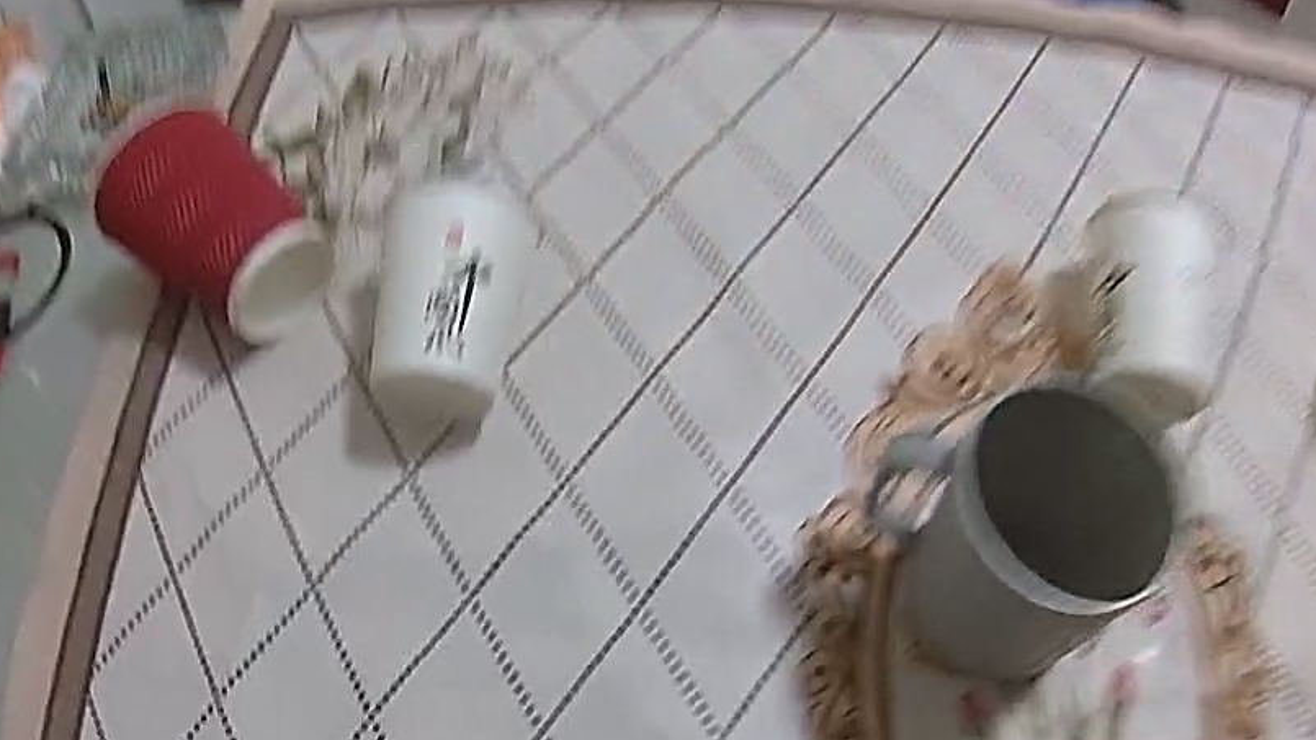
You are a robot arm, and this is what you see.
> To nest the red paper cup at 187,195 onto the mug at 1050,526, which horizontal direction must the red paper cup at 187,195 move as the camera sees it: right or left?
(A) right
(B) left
A
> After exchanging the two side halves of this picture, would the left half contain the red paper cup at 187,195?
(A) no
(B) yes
A
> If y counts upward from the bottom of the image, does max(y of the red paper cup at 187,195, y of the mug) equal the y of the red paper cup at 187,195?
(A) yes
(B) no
A
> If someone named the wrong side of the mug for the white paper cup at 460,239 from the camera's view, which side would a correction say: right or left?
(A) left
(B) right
A
